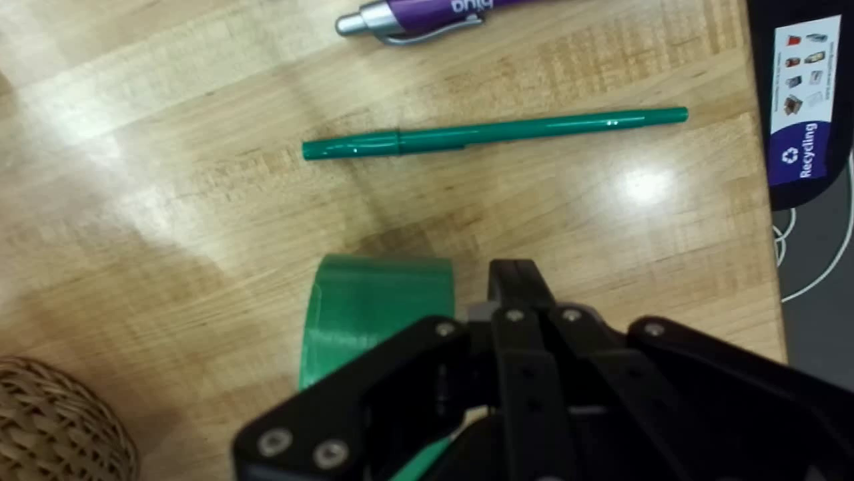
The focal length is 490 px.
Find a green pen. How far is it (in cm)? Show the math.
Location: (494, 133)
Edge pixels: (301, 151), (688, 117)
Apparent size = sqrt((688 - 301)**2 + (151 - 117)**2) = 388 px
True size ~ 15.6 cm
Depth = focal length * true size / apparent size = 490 * 15.6 / 388 = 19.7 cm
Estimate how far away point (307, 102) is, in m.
0.200
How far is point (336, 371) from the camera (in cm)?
10.2
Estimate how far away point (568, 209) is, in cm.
21.5
